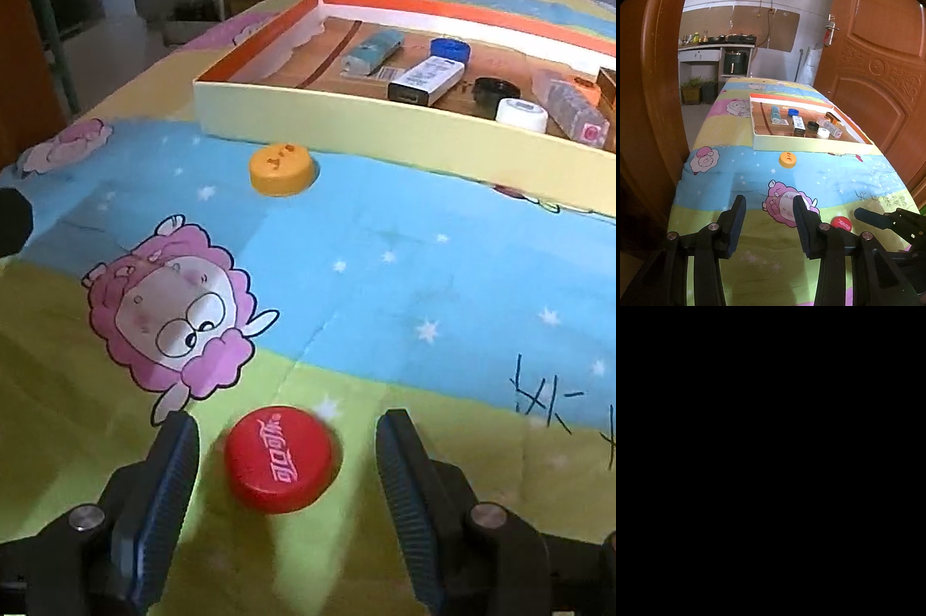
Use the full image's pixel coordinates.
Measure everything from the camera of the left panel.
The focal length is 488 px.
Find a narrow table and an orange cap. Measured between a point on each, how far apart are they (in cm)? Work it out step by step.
Narrow table: at (574, 298), depth ≈ 16.9 cm
Orange cap: at (283, 167), depth ≈ 21.3 cm
Gap across the image ≈ 12.9 cm
Depth gap = 21.3 − 16.9 = 4.4 cm
Total distance = √(gap across the image² + depth gap²) = √(12.9² + 4.4²) = 13.6 cm
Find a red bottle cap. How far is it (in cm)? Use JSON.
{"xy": [283, 468], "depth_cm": 12.2}
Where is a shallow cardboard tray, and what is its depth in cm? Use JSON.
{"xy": [455, 132], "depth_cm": 20.4}
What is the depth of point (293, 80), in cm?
29.5
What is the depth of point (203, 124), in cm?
24.9
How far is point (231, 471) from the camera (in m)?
0.12
